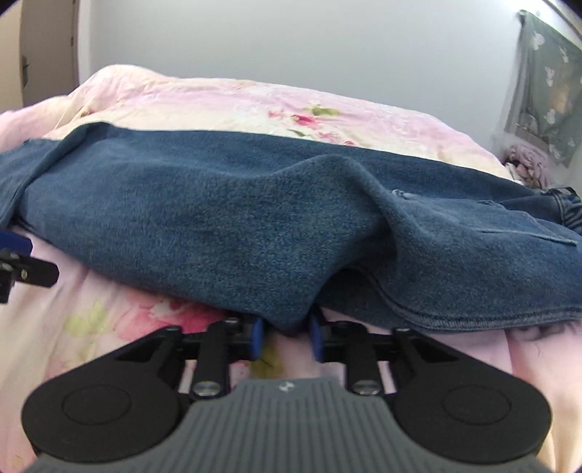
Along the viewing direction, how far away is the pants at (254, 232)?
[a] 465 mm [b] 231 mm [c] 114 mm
[c] 114 mm
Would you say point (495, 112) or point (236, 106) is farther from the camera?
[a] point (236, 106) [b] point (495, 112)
[b] point (495, 112)
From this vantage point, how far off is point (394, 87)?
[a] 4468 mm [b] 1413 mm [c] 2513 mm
[b] 1413 mm
